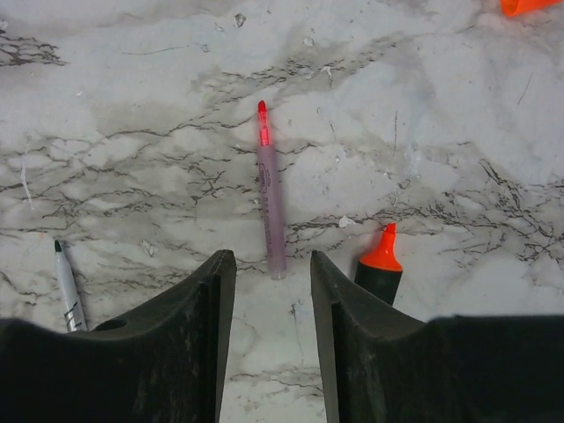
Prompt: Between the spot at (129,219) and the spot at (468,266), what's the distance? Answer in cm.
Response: 21.8 cm

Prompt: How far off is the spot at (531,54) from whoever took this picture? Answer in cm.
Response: 20.7 cm

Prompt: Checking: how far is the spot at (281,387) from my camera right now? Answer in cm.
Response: 23.1 cm

